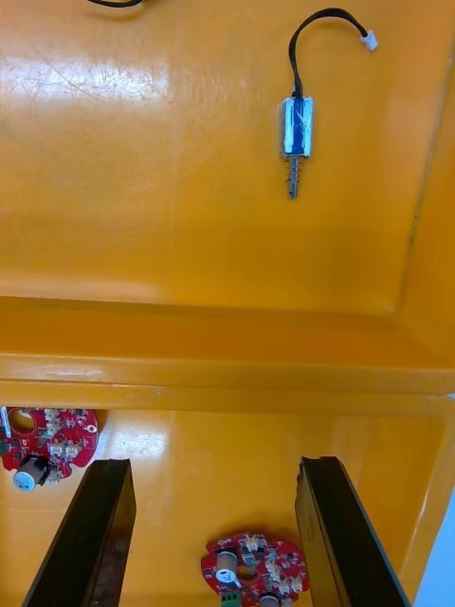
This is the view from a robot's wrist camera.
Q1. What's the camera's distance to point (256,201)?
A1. It's 224 millimetres away.

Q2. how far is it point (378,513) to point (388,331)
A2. 139 millimetres or so.

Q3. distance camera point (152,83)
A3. The camera is 203 millimetres from point (152,83).

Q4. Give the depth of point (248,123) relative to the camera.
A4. I'd say 211 millimetres.

